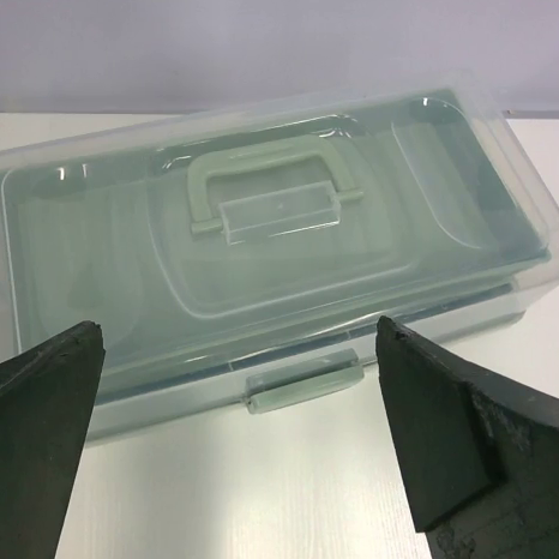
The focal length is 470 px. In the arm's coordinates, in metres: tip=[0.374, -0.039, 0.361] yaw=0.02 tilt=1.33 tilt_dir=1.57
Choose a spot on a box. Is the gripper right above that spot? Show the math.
Box: at (264, 271)
Going straight down, the gripper lands at: (218, 444)
Error right in the image ≈ 0.025 m
Error up in the image ≈ 0.087 m
Image right, in the arm's axes = (cos(yaw), sin(yaw)) = (cos(0.02), sin(0.02)) = (1.000, 0.020)
Image up, in the arm's axes = (-sin(yaw), cos(yaw)) = (-0.020, 1.000)
Move = error right * image right + error up * image up = 0.025 * (1.000, 0.020) + 0.087 * (-0.020, 1.000) = (0.023, 0.087) m
Goal = tip + move = (0.374, -0.039) + (0.023, 0.087) = (0.397, 0.048) m
Distance to move = sqrt(0.023^2 + 0.087^2) = 0.090 m
Lined up (within 0.02 m)? 0.090 >= 0.02, so no
